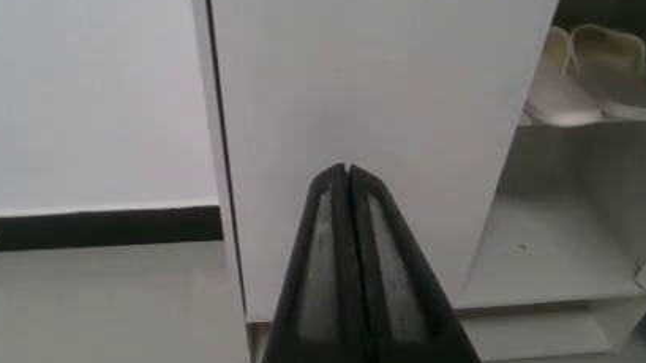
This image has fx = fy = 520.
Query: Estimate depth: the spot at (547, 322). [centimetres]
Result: 76.2 cm
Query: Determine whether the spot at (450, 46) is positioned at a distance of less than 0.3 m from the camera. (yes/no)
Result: no
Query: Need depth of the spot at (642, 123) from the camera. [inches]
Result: 26.3 in
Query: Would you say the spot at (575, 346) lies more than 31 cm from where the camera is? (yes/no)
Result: yes
